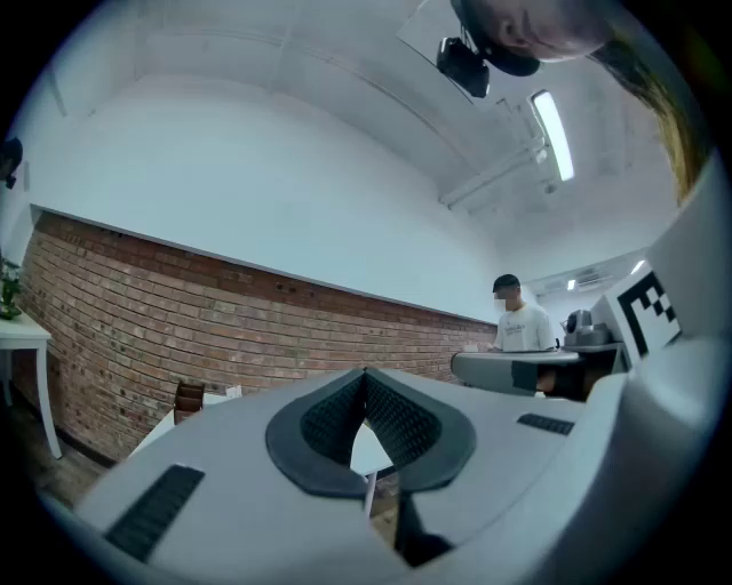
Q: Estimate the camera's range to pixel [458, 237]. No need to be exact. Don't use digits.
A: One hundred eighty-nine centimetres.
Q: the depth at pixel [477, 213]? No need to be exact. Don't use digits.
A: Two hundred forty centimetres.
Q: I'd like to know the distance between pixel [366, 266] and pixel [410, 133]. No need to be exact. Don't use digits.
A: One hundred sixty-seven centimetres.
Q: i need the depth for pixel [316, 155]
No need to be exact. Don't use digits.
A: One hundred two centimetres.
